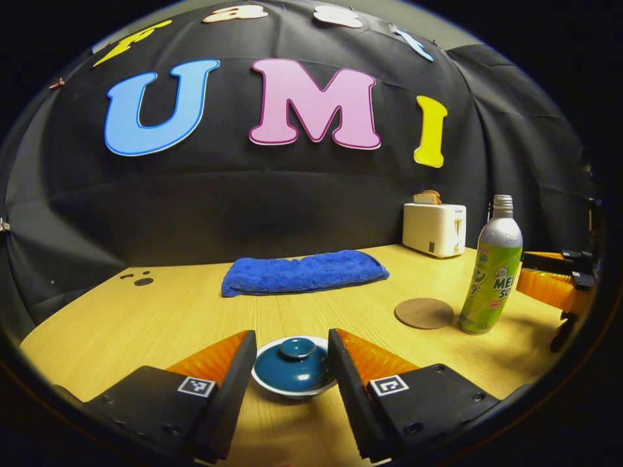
Find the distance between the round brown coaster at pixel (x=424, y=313) and the folded blue towel at pixel (x=303, y=272).
26.9 centimeters
Camera distance of the folded blue towel at pixel (x=303, y=272)?
45.1 centimeters
Please tell me the depth of the round brown coaster at pixel (x=424, y=313) as seen from the camera.
26.7 centimeters
How far is the wooden table at pixel (x=168, y=311) from where the picture was taken?
28.5 centimeters
whats closer to the camera the teal lidded teacup at pixel (x=294, y=368) or the white toaster at pixel (x=434, y=227)
the teal lidded teacup
need distance the white toaster at pixel (x=434, y=227) to the teal lidded teacup at pixel (x=294, y=368)
61.0 centimeters
From this vantage point, how far off is the surface at (x=152, y=226)?
45.1 centimeters
distance the wooden table at pixel (x=168, y=311) and the surface at (x=152, y=226)
30.5 centimeters
